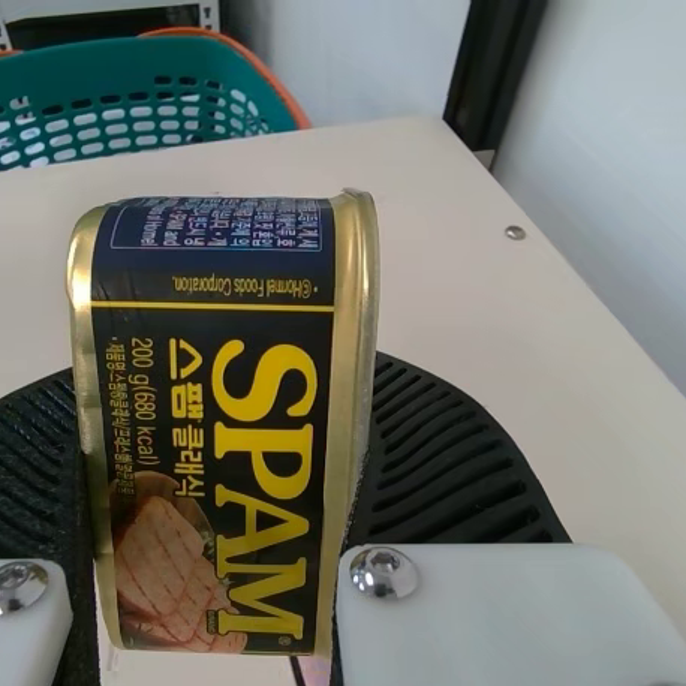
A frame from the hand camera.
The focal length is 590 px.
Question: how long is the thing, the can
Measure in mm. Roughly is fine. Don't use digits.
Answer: seventy-eight millimetres

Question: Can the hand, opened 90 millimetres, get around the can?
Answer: yep

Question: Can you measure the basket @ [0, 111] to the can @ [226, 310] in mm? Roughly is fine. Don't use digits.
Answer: six hundred fifty-seven millimetres

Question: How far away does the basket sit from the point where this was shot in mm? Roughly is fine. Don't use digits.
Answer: six hundred eighteen millimetres

